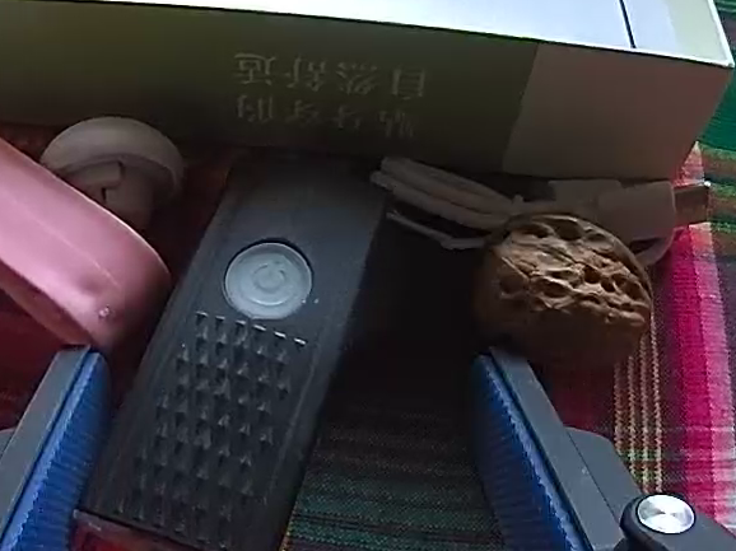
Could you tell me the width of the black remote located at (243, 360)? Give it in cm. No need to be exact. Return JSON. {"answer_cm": 3}
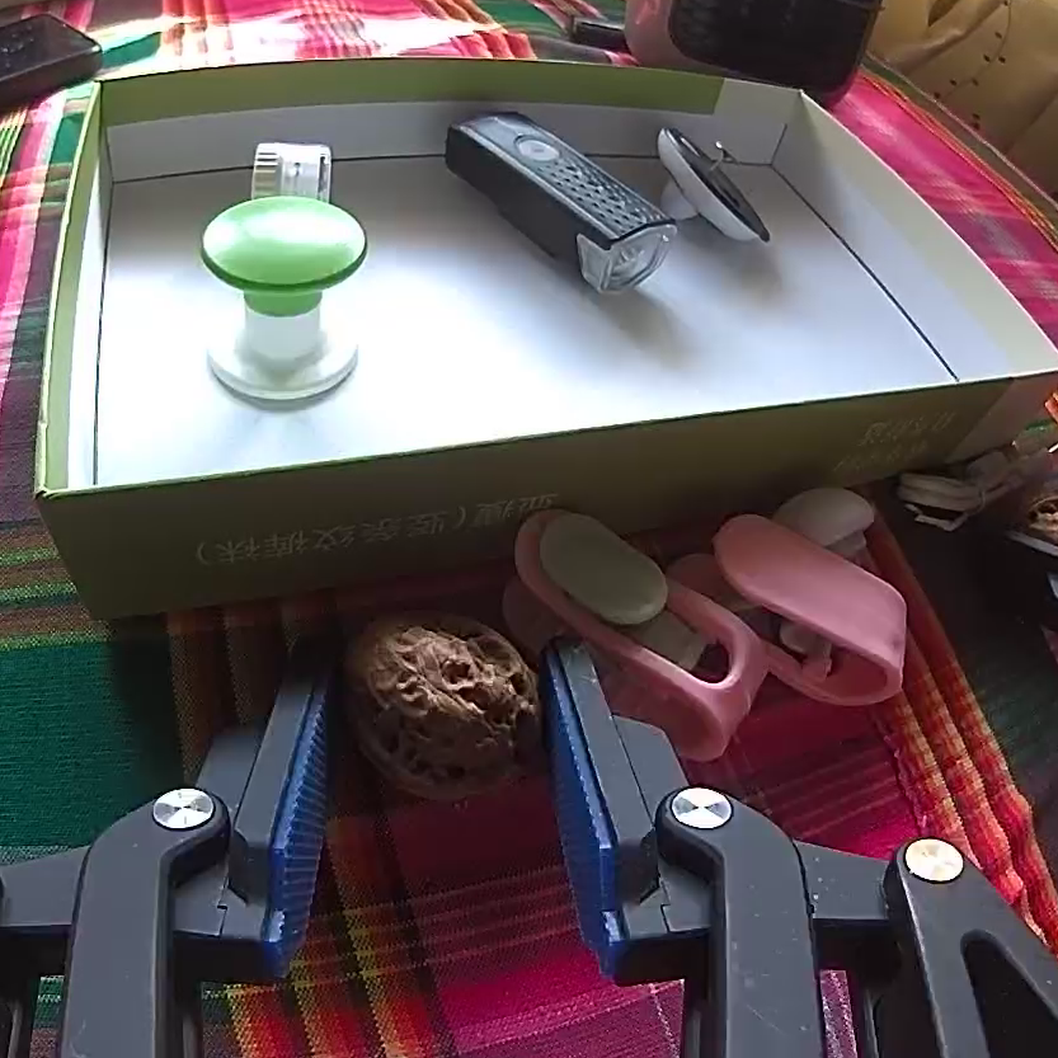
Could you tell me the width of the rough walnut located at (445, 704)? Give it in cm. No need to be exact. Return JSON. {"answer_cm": 3}
